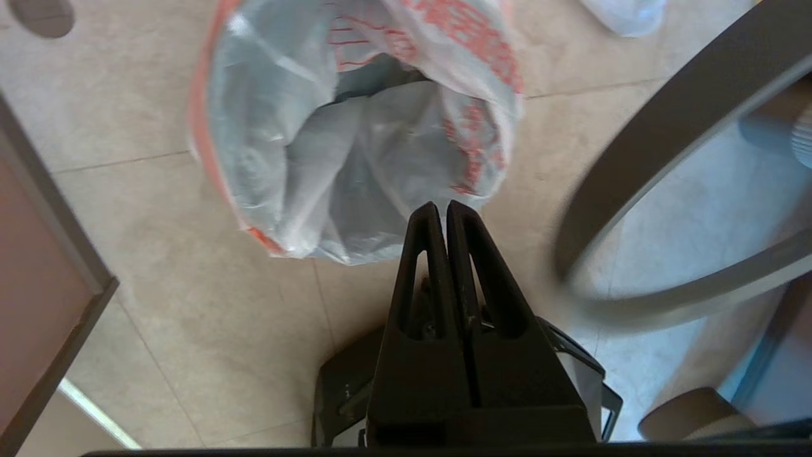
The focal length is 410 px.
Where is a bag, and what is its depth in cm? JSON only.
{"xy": [356, 100], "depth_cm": 49.9}
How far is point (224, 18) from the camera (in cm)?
26.7
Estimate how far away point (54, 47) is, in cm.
48.0
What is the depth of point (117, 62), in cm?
50.0
